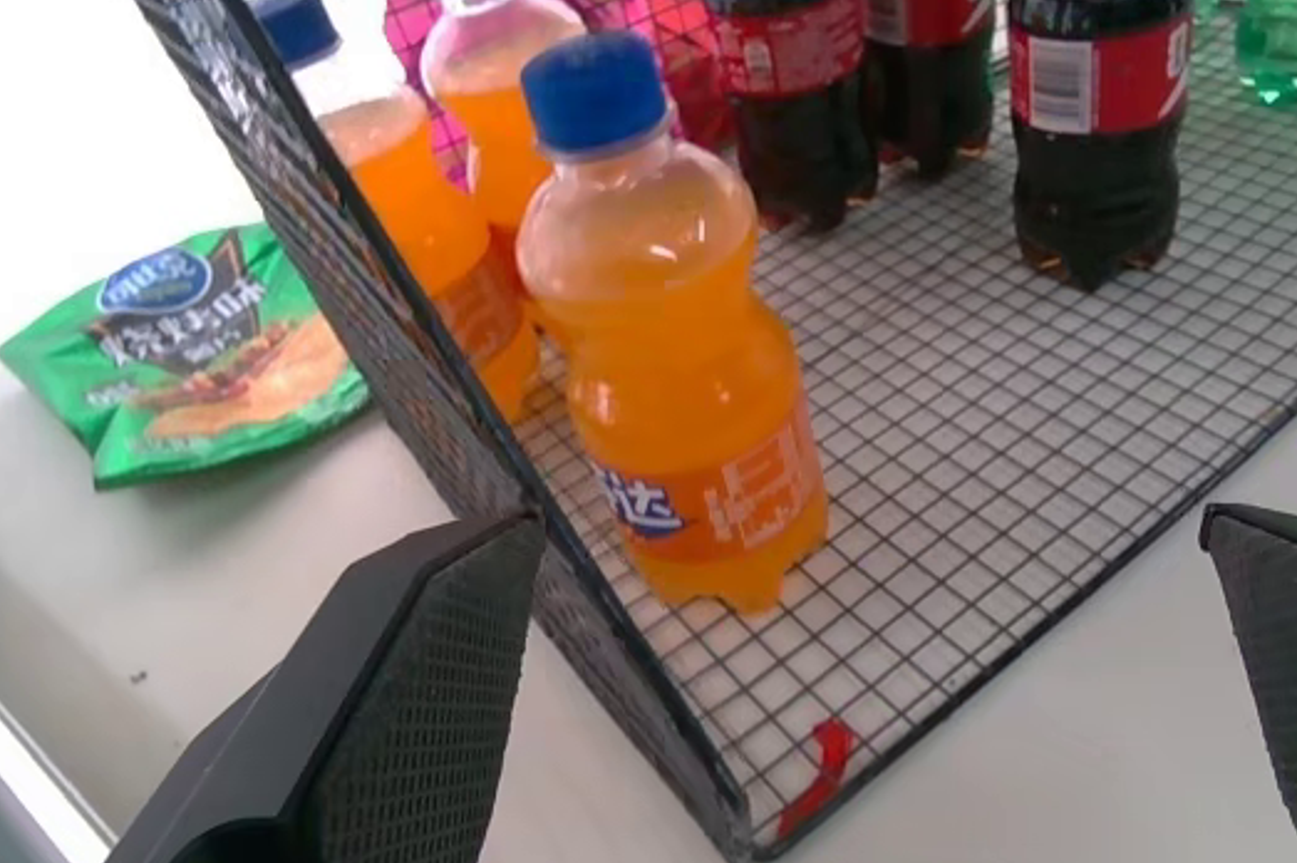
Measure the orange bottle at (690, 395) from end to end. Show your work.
True size ≈ 16.1 cm
Edge pixels: (572, 40), (762, 609)
Size in the image = √((762 − 572)² + (609 − 40)²) = 600 px
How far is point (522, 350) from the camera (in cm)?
38.5
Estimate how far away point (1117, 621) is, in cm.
26.5
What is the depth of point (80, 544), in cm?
37.5
